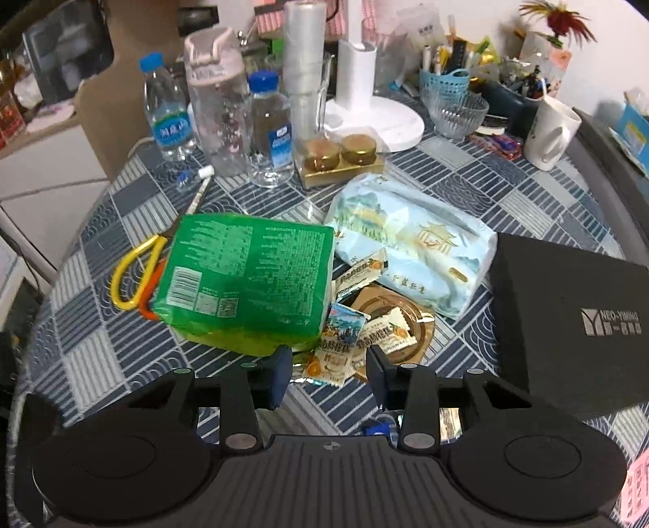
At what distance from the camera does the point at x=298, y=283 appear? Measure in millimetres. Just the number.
222
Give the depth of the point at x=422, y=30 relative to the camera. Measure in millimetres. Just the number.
371
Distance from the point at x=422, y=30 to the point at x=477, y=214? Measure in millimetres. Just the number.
344
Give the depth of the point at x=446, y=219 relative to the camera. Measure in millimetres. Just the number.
252
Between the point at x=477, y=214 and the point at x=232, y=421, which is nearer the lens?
point at x=232, y=421
